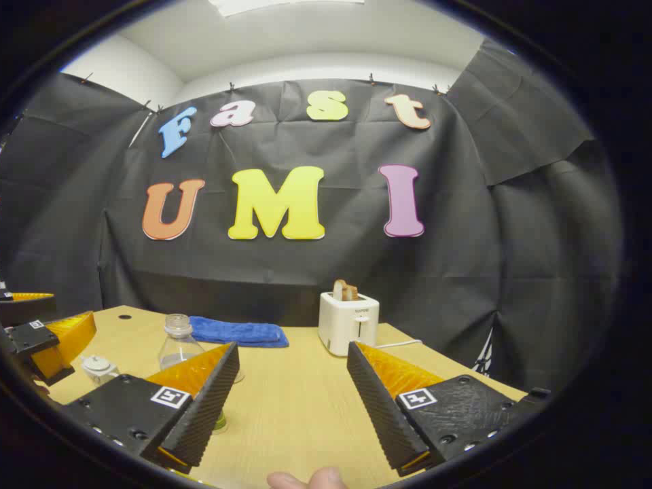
Operator: Who's closer to the camera, the spot at pixel <447, 269> or the bottle at <178, 342>?
Robot: Pretty sure it's the bottle at <178, 342>.
Operator: Who's closer to the camera, the spot at pixel <314, 352> or the spot at pixel <190, 189>?
Robot: Pretty sure it's the spot at pixel <314, 352>.
Operator: Who's closer to the camera, the spot at pixel <259, 317> or the spot at pixel <344, 337>?
Robot: Pretty sure it's the spot at pixel <344, 337>.
Operator: Where along the depth axis is the spot at pixel <129, 243>, counting from the camera? (in millimetres)
Robot: Looks like 712mm.
